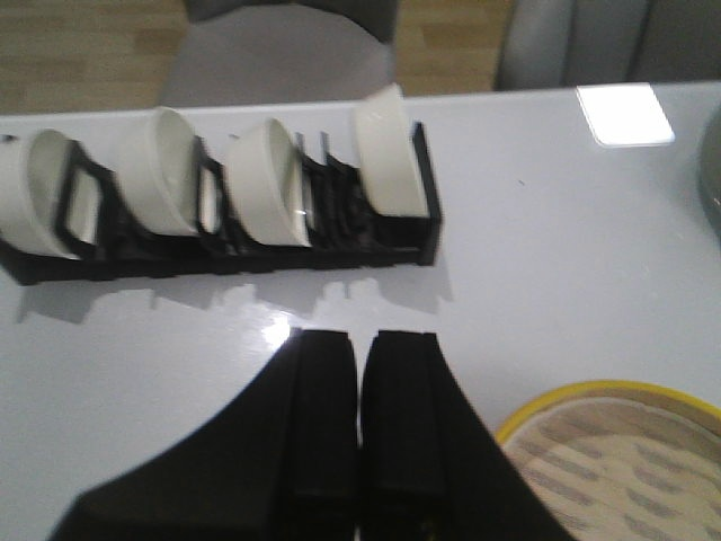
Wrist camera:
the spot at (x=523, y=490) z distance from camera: 7.4 centimetres.
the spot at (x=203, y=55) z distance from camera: 114.9 centimetres.
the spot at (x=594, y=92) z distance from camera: 70.4 centimetres.
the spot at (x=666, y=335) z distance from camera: 52.6 centimetres.
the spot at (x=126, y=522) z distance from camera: 6.1 centimetres.
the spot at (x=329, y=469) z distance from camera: 7.7 centimetres.
